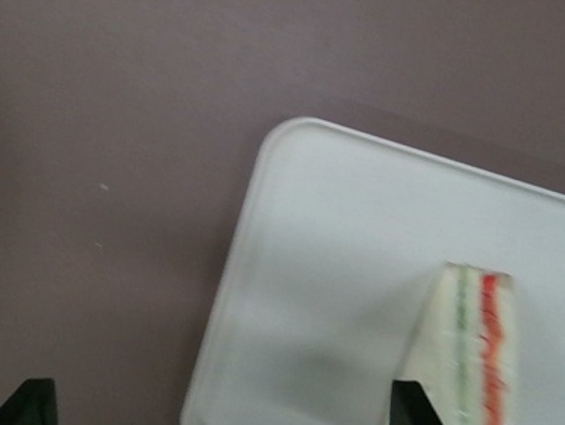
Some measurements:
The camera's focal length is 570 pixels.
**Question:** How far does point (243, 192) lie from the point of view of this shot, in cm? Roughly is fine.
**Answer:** Roughly 41 cm.

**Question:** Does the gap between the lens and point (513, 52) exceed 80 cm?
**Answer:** No.

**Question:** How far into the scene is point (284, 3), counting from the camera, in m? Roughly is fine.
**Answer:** Maybe 0.39 m.

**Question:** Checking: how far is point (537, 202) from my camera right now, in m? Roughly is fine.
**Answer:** It's about 0.40 m away.

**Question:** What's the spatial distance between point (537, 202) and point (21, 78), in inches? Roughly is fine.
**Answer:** About 15 in, straight-line.

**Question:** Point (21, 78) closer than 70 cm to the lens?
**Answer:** Yes.

